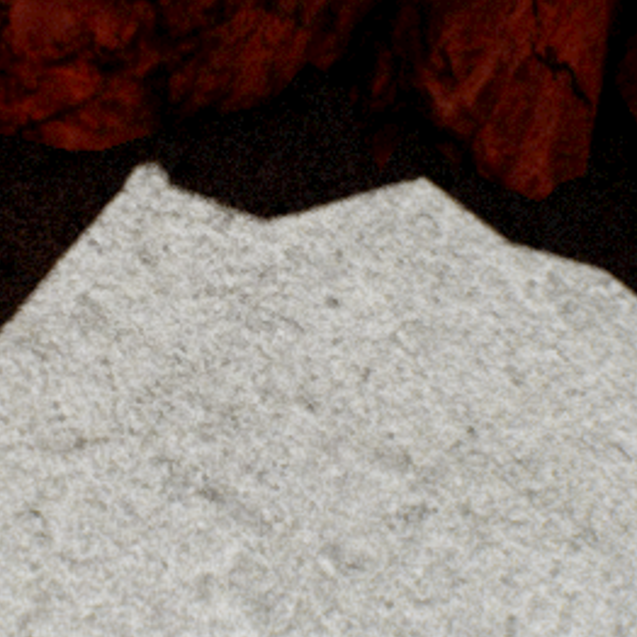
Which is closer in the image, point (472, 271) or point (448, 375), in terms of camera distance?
point (448, 375)

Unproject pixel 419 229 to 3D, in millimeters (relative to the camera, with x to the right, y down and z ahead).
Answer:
(1189, -1108, 10088)

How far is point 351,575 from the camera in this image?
26.6 ft

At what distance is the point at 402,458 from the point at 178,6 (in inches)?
217

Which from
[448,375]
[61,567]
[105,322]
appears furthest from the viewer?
[448,375]

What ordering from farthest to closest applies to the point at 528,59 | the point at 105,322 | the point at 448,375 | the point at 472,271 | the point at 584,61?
1. the point at 584,61
2. the point at 528,59
3. the point at 472,271
4. the point at 448,375
5. the point at 105,322

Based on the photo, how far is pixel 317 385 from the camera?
28.3 feet

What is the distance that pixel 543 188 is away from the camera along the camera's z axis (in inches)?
453

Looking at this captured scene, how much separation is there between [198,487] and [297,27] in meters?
5.55

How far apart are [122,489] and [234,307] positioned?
7.66ft

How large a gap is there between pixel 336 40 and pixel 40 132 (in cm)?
402

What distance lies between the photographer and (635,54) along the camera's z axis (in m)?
13.3

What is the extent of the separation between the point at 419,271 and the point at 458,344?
1.00 meters

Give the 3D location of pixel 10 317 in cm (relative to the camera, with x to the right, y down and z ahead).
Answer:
(-311, -1, 743)

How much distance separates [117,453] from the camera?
7.40 m

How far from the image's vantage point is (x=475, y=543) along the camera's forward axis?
9.10 m

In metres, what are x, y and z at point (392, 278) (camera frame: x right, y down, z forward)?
(0.82, -0.48, 9.64)

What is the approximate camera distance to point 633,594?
10136 millimetres

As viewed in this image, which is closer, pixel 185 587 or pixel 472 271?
pixel 185 587

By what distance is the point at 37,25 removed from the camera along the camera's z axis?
25.0 feet

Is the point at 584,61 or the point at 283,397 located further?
the point at 584,61

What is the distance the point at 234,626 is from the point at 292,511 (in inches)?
50.7

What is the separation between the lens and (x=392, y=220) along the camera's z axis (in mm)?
9905
